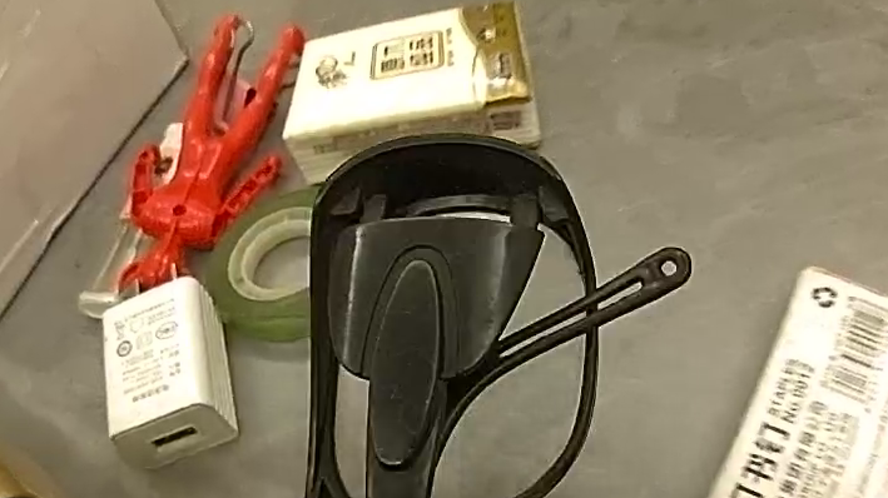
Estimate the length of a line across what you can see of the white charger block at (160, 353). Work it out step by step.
Actual size ≈ 4.7 cm
Edges: (150, 289), (178, 461)
Size in pixels = √((178 - 150)² + (461 - 289)²) = 174 px
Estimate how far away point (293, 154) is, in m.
0.232
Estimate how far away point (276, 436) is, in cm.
19.6
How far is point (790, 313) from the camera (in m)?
0.154
